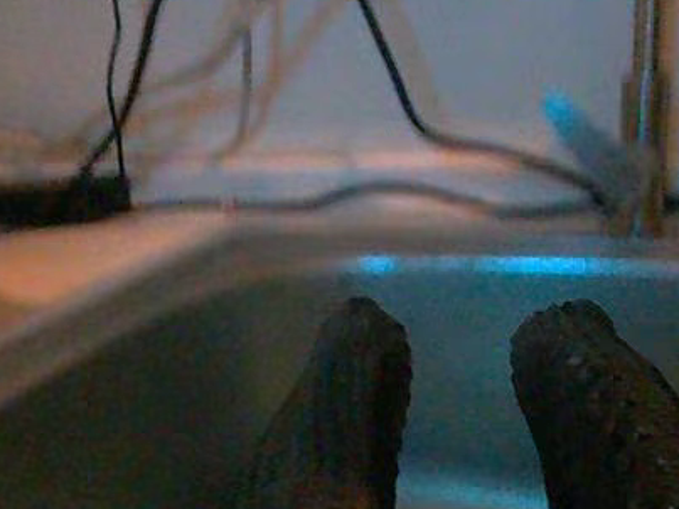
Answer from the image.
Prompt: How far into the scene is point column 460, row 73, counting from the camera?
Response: Measured from the camera, point column 460, row 73 is 43.4 cm away.

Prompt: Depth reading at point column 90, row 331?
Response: Point column 90, row 331 appears at a camera distance of 33.5 cm.

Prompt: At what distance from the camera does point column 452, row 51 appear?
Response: From where the picture was taken, point column 452, row 51 is about 43.3 cm away.

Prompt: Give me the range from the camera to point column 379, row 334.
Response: The distance from the camera to point column 379, row 334 is 8.9 cm.

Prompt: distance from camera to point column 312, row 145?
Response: Along the camera's viewing axis, point column 312, row 145 is 50.6 cm out.

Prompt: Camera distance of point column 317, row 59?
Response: The distance from the camera to point column 317, row 59 is 48.1 cm.

